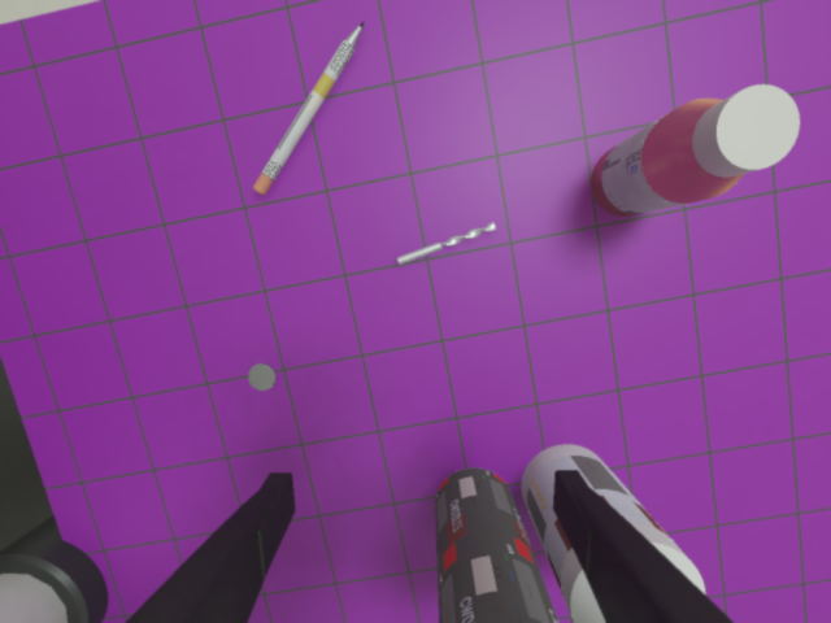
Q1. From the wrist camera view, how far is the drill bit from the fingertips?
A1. 147 millimeters.

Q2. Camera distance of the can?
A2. 181 millimeters.

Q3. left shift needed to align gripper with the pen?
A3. Yes.

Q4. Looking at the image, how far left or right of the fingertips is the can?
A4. Right: 30 millimeters.

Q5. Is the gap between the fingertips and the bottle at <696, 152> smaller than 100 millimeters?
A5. No.

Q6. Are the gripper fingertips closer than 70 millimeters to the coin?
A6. No.

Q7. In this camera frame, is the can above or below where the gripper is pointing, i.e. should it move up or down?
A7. Down.

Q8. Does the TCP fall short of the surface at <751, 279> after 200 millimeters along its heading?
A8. No.

